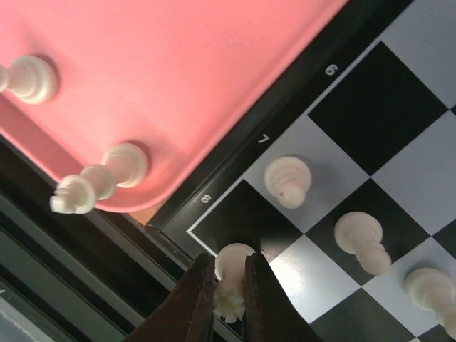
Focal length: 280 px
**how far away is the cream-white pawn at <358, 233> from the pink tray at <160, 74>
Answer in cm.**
9.5 cm

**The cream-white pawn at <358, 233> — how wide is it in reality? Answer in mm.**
22 mm

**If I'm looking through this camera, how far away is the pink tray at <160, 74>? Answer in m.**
0.112 m

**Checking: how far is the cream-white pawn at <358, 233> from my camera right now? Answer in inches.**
3.7 in

